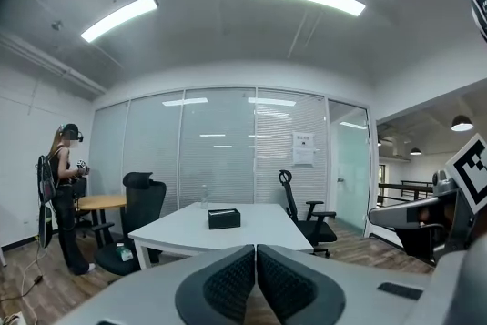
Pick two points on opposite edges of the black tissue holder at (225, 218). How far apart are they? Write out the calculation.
Actual span ≈ 20.4 cm
Edge pixels: (207, 219), (240, 218)
Apparent span = √((240 − 207)² + (219 − 218)²) = 33 px
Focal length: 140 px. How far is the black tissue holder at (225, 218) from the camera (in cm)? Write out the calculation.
Depth = focal length × actual span / apparent span = 140 × 20.4 / 33 = 86.5 cm
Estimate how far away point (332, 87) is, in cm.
186.1
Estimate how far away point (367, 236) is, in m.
1.980
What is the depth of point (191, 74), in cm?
177.6
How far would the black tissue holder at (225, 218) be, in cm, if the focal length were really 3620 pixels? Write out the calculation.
Depth = focal length × actual span / apparent span = 3620 × 20.4 / 33 = 2237.8 cm
